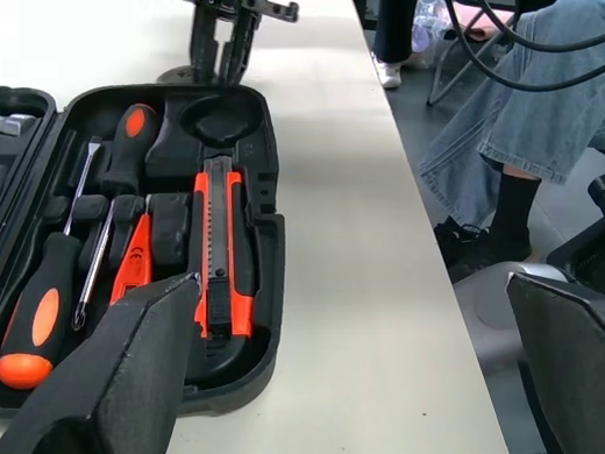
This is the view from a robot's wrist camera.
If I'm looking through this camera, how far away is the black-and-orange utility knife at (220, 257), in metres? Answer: Its depth is about 0.244 metres.
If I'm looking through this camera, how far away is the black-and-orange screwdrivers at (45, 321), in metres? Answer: Its depth is about 0.211 metres.
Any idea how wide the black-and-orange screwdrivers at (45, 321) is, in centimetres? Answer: Around 2.4 centimetres, I'd say.
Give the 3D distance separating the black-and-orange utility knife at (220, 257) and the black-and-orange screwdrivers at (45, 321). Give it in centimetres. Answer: About 8.6 centimetres.
